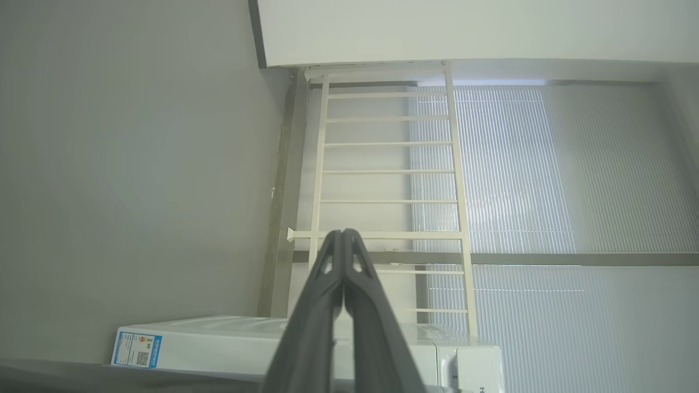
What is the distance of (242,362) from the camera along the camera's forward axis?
1.505ft
